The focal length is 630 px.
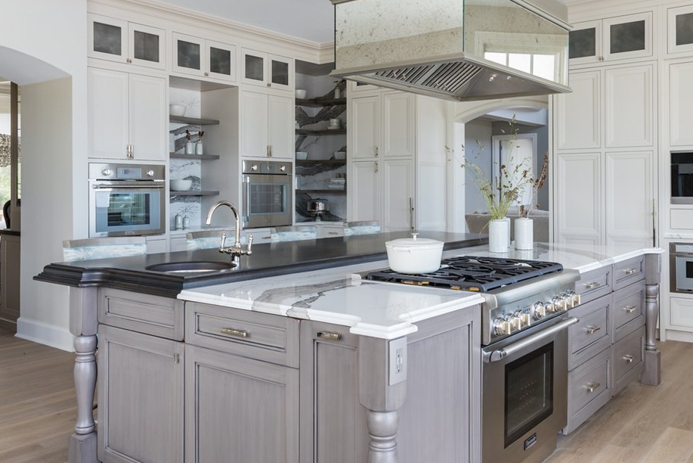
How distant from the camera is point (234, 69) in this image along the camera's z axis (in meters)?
6.07

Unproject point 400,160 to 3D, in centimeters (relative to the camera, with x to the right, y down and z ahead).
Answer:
(56, -73, 642)

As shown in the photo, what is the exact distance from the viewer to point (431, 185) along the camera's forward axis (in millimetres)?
6516

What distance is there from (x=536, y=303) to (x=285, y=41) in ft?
15.9

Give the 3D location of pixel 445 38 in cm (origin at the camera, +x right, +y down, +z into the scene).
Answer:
(38, -74, 236)

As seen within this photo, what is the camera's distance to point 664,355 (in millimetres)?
4549

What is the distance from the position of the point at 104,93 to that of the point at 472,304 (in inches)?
155

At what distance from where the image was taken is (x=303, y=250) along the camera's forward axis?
10.8 ft

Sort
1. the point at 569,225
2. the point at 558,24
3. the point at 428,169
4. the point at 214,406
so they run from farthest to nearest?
the point at 428,169, the point at 569,225, the point at 558,24, the point at 214,406

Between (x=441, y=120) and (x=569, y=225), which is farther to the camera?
(x=441, y=120)

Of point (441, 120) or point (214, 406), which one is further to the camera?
point (441, 120)

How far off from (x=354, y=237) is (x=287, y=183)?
2.70 metres

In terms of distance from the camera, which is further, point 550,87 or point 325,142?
point 325,142

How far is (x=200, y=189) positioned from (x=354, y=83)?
78.5 inches

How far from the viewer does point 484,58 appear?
95.2 inches

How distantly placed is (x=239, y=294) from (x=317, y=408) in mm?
466

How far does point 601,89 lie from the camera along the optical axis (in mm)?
5059

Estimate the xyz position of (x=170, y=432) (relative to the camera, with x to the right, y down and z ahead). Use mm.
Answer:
(-646, 735, 2380)

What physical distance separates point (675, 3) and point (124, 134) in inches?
176

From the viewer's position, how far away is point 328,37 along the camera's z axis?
6.62 metres

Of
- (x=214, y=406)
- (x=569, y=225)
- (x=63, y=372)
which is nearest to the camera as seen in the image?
(x=214, y=406)

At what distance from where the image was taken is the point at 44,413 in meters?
3.56

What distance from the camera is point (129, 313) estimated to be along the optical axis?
8.17 feet
